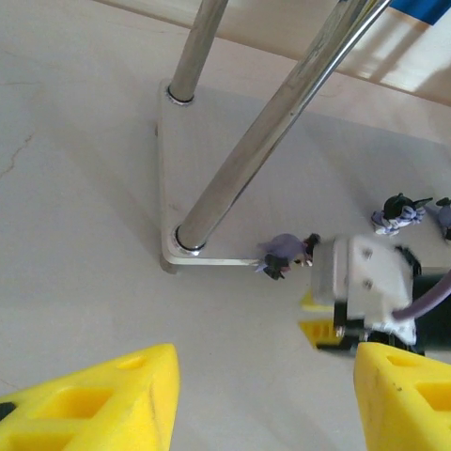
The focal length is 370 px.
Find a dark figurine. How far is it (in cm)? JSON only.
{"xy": [284, 249], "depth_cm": 31.8}
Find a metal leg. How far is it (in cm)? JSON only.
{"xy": [200, 38], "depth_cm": 31.1}
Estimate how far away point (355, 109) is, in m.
0.624
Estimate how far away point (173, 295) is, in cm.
35.3
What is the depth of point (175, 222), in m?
0.314
